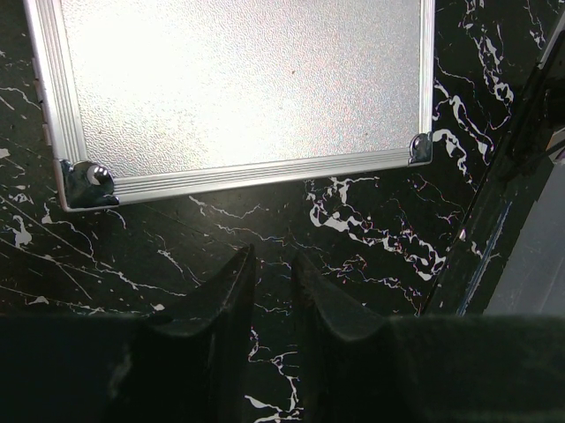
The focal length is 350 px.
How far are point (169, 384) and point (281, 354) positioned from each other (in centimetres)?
32.1

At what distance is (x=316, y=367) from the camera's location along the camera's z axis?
0.061 m

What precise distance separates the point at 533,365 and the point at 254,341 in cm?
31.9

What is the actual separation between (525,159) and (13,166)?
57.3cm

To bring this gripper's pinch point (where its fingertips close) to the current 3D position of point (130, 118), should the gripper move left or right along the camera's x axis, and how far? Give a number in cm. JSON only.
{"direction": "left", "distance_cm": 4.4}

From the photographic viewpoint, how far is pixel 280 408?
35.5 centimetres

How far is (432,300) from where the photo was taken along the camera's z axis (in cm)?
43.8

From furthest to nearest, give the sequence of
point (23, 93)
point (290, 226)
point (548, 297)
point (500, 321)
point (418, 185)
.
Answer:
point (548, 297)
point (418, 185)
point (290, 226)
point (23, 93)
point (500, 321)

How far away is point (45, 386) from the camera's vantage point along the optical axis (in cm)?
3.0

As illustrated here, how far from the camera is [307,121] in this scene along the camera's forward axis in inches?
5.29

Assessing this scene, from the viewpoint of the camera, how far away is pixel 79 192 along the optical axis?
0.105 m

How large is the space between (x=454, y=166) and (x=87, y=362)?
1.492 feet

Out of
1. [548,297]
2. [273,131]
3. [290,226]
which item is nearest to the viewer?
[273,131]

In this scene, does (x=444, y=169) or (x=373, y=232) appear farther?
(x=444, y=169)

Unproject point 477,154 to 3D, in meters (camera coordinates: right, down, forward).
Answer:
(0.253, -0.075, 0.432)

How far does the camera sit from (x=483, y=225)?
1.514 ft

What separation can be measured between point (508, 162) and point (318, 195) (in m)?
0.307

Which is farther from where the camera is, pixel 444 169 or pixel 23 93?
pixel 444 169

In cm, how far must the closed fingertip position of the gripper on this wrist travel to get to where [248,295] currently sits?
3.1

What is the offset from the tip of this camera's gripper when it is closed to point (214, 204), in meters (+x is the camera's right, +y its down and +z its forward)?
(-0.049, -0.027, 0.139)

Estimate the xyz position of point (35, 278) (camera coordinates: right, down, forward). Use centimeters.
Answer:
(-16.7, 4.5, 23.9)

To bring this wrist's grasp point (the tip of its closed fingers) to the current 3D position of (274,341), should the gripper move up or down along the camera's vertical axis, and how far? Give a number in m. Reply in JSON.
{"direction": "down", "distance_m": 0.106}

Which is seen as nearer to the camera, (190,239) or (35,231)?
(35,231)

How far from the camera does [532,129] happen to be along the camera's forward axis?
465 mm

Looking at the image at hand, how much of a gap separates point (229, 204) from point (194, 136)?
17.9cm

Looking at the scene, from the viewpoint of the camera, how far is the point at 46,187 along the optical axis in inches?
9.16

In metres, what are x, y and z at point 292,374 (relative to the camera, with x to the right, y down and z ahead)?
(0.017, 0.165, 0.355)
